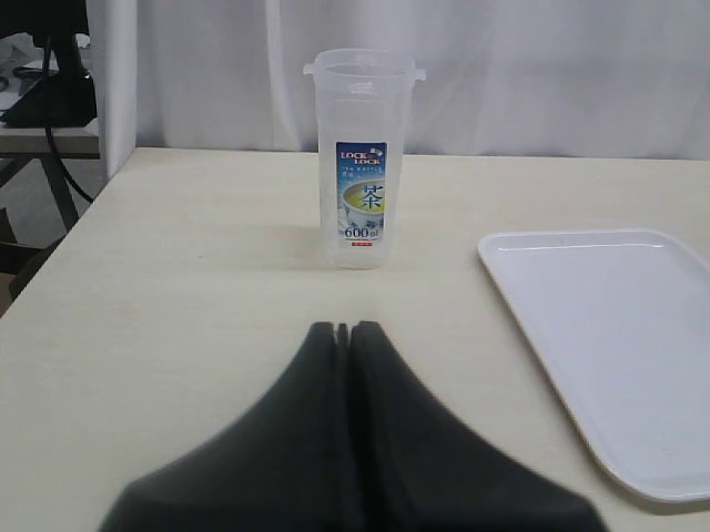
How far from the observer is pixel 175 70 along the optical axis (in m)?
0.62

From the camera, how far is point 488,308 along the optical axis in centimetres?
43.1

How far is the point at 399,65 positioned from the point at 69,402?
330 millimetres

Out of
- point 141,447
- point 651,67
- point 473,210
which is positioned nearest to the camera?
point 141,447

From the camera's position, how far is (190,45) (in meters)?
0.61

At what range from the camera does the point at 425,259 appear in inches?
19.19

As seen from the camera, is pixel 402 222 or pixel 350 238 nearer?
pixel 350 238

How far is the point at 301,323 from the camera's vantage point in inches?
16.10

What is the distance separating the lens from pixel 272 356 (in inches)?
14.92

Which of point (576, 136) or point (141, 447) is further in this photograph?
point (576, 136)

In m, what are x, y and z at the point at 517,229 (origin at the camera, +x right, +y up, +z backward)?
(0.161, 0.011, -0.536)

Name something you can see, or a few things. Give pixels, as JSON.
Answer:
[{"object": "clear plastic container", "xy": [364, 155]}]

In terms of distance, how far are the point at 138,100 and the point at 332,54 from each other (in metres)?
0.31

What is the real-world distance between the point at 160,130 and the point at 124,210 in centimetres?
15.9

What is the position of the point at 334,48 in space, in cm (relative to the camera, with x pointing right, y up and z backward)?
(-2.0, 21.5, -61.1)

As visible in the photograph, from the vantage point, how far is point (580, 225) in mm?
548

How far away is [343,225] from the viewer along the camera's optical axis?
447 millimetres

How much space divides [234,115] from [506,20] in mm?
327
